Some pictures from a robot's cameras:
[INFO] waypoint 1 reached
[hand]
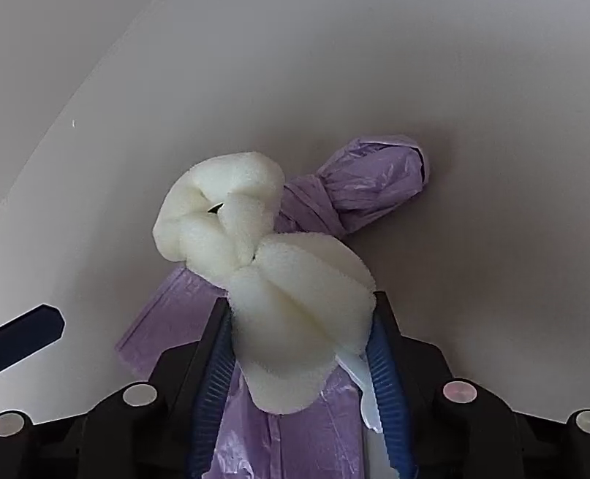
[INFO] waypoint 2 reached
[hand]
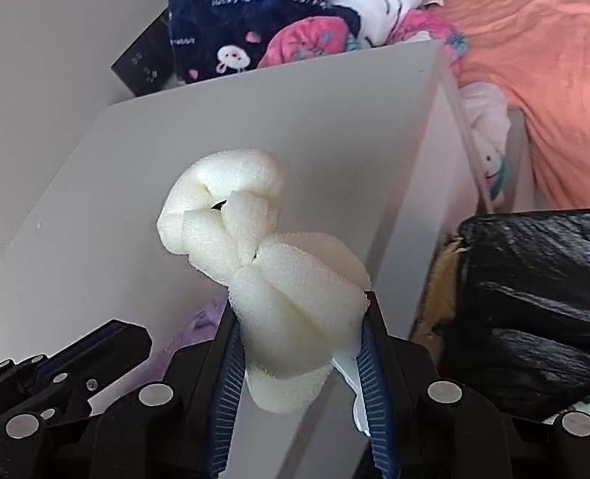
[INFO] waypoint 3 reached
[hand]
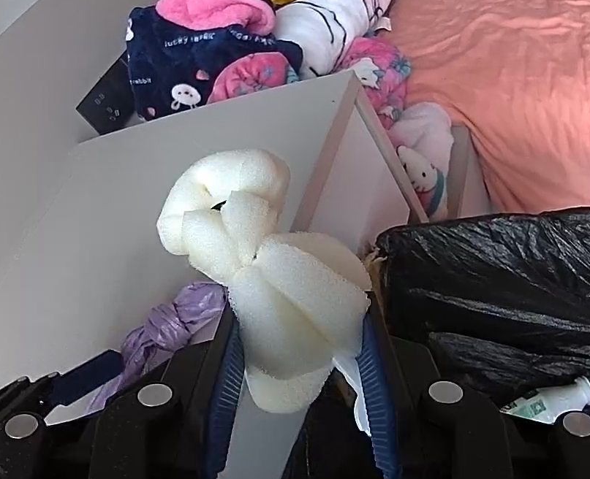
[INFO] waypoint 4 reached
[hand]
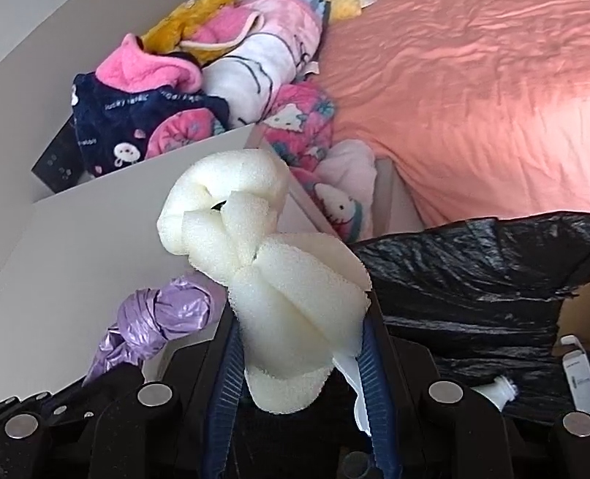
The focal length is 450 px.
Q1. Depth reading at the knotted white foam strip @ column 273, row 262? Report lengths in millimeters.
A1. Around 114 mm.

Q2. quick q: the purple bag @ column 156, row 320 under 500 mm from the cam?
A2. Yes.

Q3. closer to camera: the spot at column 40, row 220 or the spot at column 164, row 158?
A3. The spot at column 164, row 158.

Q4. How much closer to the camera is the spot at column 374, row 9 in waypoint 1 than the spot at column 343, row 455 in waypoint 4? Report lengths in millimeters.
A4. 243 mm.

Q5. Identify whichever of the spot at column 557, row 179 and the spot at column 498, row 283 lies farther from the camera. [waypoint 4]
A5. The spot at column 557, row 179.

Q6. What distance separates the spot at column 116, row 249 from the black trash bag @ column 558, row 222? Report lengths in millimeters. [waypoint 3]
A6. Around 366 mm.

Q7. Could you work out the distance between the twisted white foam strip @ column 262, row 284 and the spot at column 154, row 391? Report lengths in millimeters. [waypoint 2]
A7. Around 42 mm.

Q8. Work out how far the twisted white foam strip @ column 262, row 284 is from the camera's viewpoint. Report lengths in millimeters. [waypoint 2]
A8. Around 114 mm.

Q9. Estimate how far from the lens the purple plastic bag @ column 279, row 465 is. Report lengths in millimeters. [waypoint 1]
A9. Around 135 mm.

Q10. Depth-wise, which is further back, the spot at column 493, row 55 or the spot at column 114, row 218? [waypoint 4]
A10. The spot at column 493, row 55.

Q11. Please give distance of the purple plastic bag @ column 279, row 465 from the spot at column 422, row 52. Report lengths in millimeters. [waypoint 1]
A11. Around 177 mm.

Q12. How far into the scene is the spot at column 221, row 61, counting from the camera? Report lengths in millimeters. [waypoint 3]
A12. Around 578 mm.

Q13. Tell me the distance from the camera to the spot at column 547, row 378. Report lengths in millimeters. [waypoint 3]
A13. Around 389 mm.

